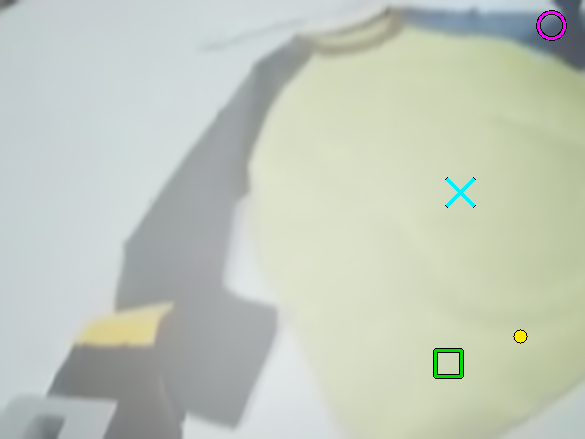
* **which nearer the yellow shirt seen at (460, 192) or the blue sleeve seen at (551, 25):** the yellow shirt
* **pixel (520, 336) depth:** 23.1 cm
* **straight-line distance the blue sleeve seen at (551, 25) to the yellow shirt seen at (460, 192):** 29.0 cm
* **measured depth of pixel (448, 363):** 23.4 cm
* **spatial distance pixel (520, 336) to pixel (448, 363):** 4.7 cm
